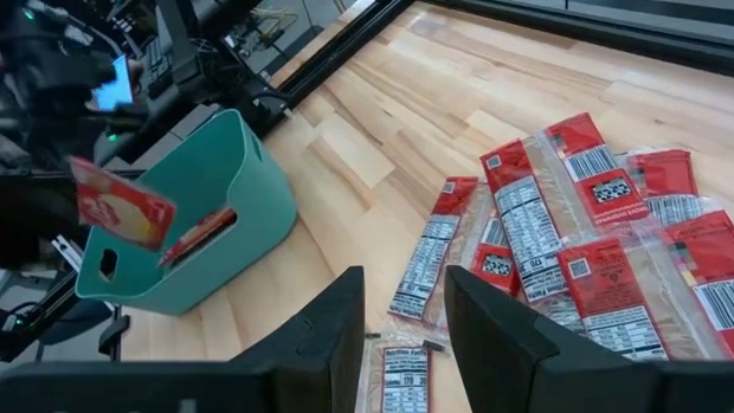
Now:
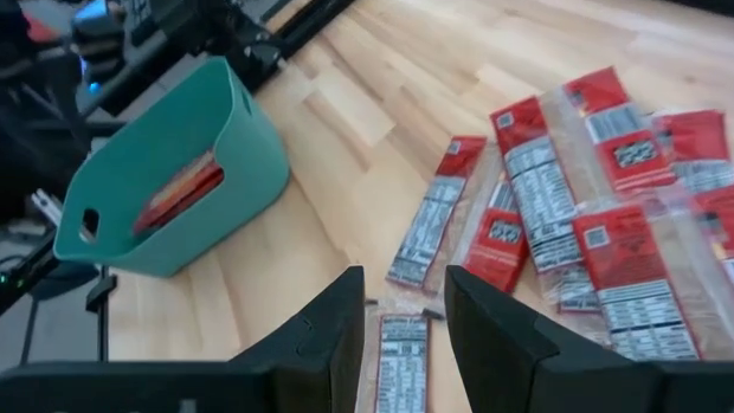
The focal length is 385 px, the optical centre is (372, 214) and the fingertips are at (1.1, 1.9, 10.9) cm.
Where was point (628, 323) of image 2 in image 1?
[612, 348]
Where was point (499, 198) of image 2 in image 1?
[490, 234]
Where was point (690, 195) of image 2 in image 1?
[661, 228]
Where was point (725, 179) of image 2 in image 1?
[693, 211]
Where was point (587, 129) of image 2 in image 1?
[567, 169]
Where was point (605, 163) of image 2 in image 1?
[585, 200]
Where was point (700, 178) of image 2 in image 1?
[670, 211]
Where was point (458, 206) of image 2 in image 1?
[453, 242]
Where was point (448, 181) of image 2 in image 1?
[443, 219]
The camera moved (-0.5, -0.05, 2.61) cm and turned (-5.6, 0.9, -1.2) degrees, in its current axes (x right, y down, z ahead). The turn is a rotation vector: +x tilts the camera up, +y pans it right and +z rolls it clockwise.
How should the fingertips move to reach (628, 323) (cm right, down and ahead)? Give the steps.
Same point in image 1: (612, 348)
Lens distortion: small
Corrected for the turn = (612, 348) rotated by (5.6, -0.9, 1.2) degrees = (595, 311)
Disparity in x = 595 − 628 = -33 px
Pixels from centre = 595 − 372 = 223 px
Depth = (focal length × move right − pixels from centre × move ahead) ÷ disparity = (385 × (-0.5) − 223 × 2.61) ÷ (-33) = (-192.5 − 582.03) ÷ (-33) = -774.53 ÷ (-33) = 23.5 cm
Right of the camera ≈ 15.8 cm
Down from the camera ≈ 6.8 cm
From the fingertips = (right, down, depth) − fingertips = (15.8, 6.8, 23.5) − (1.1, 1.9, 10.9) = (14.7, 4.9, 12.6) cm
Is that point where the fingertips would close? no
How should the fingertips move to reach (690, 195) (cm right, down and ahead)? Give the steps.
Same point in image 1: (661, 228)
Lens distortion: small
Corrected for the turn = (661, 228) rotated by (5.6, -0.9, 1.2) degrees = (652, 196)
Disparity in x = 652 − 690 = -38 px
Pixels from centre = 652 − 372 = 280 px
Depth = (focal length × move right − pixels from centre × move ahead) ÷ disparity = (385 × (-0.5) − 280 × 2.61) ÷ (-38) = (-192.5 − 730.8) ÷ (-38) = -923.3 ÷ (-38) = 24.3 cm
Right of the camera ≈ 20.4 cm
Down from the camera ≈ -1.2 cm
From the fingertips = (right, down, depth) − fingertips = (20.4, -1.2, 24.3) − (1.1, 1.9, 10.9) = (19.3, -3.1, 13.4) cm
Is that point where the fingertips would close? no
